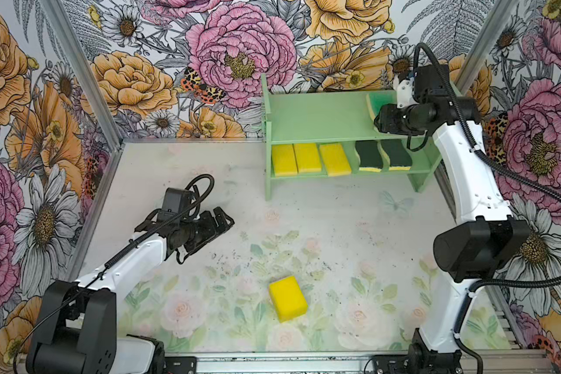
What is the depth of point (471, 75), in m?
1.045
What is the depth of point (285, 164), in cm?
98.6
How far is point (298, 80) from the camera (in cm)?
109.9
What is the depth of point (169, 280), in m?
0.898
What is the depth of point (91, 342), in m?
0.426
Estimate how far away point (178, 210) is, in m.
0.711
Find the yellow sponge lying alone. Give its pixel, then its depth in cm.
(289, 302), 82.3 cm
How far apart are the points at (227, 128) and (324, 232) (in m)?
0.540
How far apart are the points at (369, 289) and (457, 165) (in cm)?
46.4
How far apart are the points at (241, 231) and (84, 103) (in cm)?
65.9
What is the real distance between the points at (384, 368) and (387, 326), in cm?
10.1
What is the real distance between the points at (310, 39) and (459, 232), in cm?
69.9
